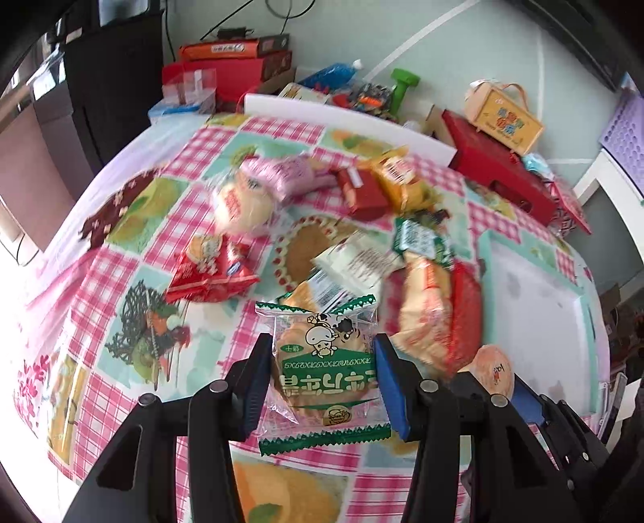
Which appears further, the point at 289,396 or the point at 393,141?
the point at 393,141

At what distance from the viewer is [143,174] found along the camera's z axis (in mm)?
259

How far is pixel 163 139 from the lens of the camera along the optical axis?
303mm

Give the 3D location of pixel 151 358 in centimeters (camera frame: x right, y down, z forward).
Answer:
(-14.4, 6.9, 16.5)

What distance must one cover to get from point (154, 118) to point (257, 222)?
47.8 cm

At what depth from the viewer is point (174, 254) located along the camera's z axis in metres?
0.22

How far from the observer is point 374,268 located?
0.20m

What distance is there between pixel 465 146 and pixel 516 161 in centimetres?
19.2

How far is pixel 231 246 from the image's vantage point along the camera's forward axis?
0.18 m

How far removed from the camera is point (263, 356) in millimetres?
100

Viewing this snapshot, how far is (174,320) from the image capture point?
0.609 ft

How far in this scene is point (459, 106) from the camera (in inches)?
19.47

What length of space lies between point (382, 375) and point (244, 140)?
34.8cm

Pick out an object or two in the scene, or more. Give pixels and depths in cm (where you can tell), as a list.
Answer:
- small red box (362, 193): 26.2 cm
- pink packet (290, 175): 22.9 cm
- clear-and-green biscuit packet (322, 370)
- white wrapper (354, 261): 20.4 cm
- red packet (209, 273): 17.0 cm
- table (133, 277): 19.5 cm

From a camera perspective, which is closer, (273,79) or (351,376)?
(351,376)

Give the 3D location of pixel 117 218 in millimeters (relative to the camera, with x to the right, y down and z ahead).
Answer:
(-250, -72, 222)

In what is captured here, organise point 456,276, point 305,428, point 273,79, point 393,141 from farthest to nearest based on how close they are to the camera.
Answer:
1. point 273,79
2. point 393,141
3. point 456,276
4. point 305,428

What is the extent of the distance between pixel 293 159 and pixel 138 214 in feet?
0.64
